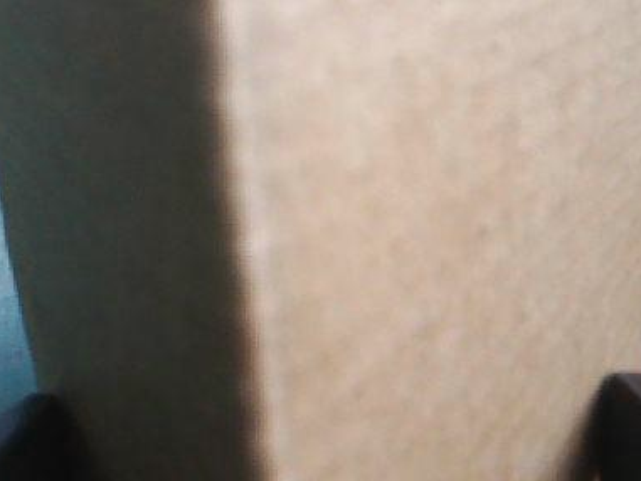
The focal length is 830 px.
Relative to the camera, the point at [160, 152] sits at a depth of 65 millimeters.
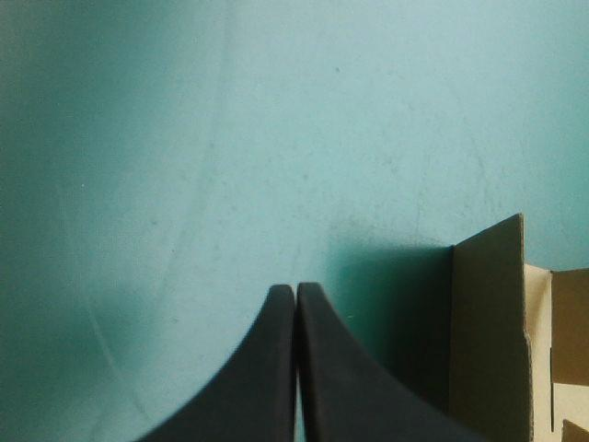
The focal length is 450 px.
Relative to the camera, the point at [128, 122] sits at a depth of 251 millimeters.
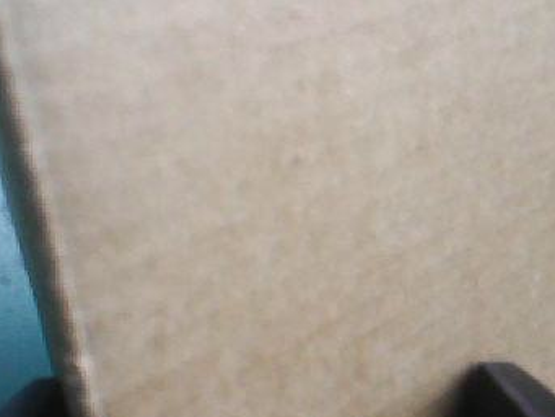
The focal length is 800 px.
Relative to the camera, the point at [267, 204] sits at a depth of 89 millimeters.
